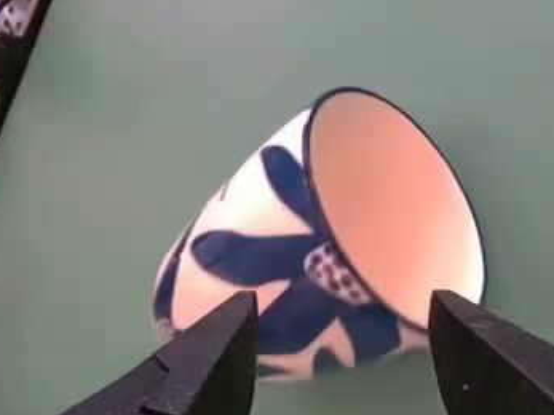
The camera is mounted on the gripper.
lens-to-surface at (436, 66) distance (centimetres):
23.6
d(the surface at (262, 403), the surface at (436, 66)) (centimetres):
18.3
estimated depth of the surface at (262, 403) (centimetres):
25.7
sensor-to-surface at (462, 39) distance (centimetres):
23.0
